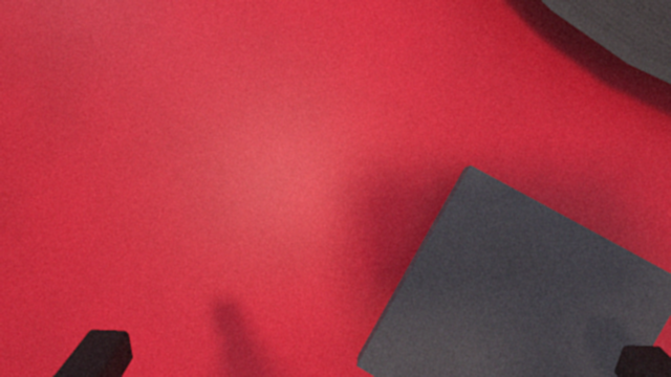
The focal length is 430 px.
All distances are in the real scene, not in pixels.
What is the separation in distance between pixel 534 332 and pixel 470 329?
16mm

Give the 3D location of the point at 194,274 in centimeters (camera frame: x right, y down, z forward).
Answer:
(-4.1, 2.5, 12.3)

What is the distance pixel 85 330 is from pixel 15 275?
0.090ft

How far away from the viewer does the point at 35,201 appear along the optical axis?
12.8cm

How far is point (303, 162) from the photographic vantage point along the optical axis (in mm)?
121

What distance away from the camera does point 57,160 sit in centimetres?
12.8

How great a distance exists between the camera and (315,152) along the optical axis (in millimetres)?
121

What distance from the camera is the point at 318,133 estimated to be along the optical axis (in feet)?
0.398

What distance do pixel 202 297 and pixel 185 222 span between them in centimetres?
2.2

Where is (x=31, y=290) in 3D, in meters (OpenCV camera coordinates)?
(-0.090, 0.030, 0.127)

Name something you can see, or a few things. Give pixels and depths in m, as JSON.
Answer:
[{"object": "tile", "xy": [515, 294], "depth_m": 0.108}]

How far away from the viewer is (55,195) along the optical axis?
12.7cm

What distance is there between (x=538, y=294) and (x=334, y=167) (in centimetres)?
6.2

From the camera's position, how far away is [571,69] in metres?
0.116

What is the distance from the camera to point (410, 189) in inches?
4.67
